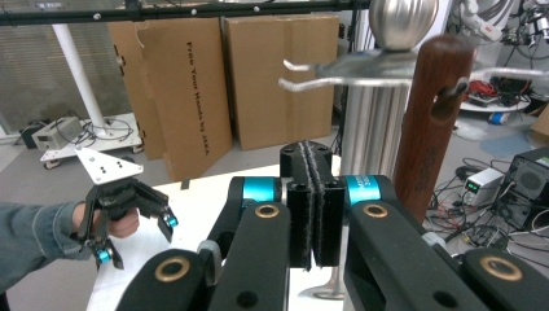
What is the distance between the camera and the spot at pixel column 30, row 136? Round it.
210 centimetres
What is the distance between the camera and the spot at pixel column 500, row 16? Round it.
216 centimetres
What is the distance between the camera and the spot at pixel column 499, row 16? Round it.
216 centimetres
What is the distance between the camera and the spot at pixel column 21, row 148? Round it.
223 centimetres
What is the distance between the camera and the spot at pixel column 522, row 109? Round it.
247 centimetres
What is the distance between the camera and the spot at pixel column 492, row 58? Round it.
243 centimetres
